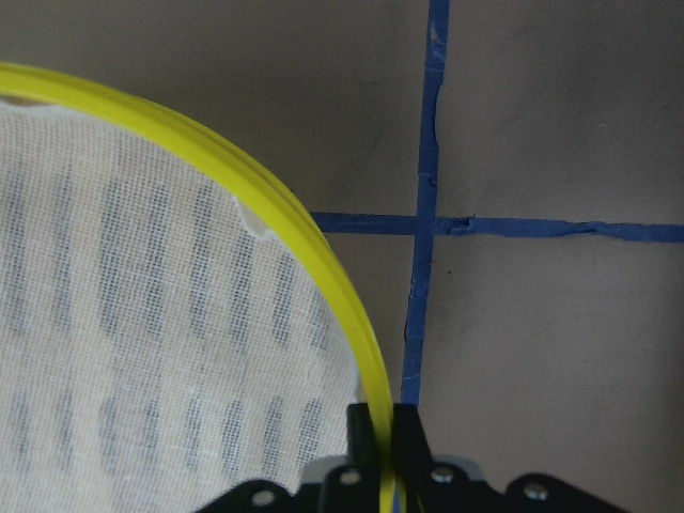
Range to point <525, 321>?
~26.9 centimeters.
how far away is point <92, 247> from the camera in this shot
~17.9 centimeters.
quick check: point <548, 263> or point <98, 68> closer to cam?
Point <98, 68>.
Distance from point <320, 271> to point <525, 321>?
~17.6 centimeters.
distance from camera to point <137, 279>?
~18.4 centimeters.
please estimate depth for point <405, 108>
~24.2 centimeters.
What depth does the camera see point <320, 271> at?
~13.1 centimeters.
